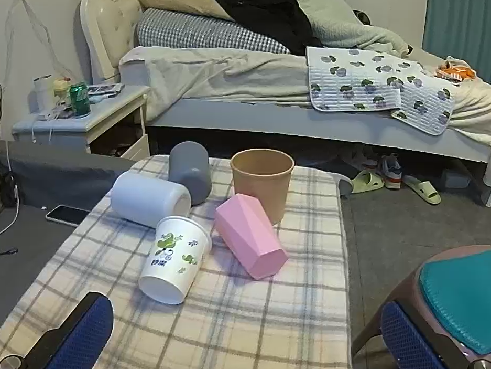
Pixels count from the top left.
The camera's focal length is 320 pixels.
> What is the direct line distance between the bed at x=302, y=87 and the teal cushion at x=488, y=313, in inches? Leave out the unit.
45
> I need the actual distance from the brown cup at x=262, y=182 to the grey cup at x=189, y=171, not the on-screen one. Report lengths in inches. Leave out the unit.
5
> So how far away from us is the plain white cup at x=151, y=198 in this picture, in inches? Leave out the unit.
16
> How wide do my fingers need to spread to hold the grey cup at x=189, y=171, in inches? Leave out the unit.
3
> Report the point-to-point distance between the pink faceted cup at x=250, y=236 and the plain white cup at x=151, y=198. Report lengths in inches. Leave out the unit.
6
